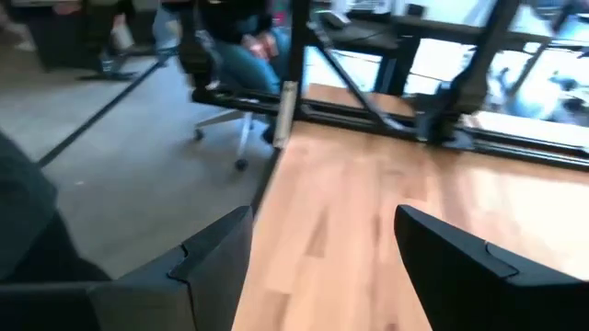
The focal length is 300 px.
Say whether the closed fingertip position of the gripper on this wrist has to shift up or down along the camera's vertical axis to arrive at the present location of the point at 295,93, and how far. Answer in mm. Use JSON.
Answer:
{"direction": "up", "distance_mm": 186}

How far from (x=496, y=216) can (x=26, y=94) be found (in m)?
2.867

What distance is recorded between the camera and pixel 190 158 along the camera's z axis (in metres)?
1.762

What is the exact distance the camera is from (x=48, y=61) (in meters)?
2.315

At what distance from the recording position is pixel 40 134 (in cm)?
183.1

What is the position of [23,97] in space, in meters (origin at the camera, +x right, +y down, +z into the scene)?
(-1.948, -0.478, 2.075)

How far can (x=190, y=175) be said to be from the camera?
167.8 centimetres

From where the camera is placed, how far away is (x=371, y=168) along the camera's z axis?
0.655 m

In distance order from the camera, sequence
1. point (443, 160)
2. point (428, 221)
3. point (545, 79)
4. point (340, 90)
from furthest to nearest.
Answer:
point (545, 79) > point (340, 90) > point (443, 160) > point (428, 221)

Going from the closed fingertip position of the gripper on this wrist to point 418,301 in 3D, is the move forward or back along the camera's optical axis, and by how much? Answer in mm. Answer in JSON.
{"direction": "forward", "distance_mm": 353}

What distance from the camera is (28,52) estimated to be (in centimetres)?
249.3

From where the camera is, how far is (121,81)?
2294mm

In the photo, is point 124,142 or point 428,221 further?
point 124,142

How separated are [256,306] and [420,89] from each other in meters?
0.865

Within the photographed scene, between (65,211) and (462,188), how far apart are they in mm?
1737

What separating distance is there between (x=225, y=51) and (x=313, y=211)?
109.2cm

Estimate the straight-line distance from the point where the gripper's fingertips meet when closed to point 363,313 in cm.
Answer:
40.3

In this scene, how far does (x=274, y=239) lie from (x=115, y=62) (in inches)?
102.27

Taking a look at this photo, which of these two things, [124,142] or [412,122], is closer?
[412,122]

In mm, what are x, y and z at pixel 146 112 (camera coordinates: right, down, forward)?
(-1058, -367, 2043)

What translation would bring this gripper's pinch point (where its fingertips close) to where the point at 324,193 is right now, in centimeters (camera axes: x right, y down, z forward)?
(3.8, 3.7, 49.0)

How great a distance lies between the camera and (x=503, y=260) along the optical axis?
6.5 cm

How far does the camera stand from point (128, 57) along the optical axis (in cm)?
255.5

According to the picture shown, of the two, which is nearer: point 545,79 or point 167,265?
point 167,265

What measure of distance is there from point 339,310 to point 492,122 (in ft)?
2.146

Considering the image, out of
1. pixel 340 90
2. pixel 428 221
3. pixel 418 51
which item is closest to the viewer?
pixel 428 221

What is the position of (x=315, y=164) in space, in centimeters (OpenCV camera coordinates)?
(3.3, -0.4, 65.5)
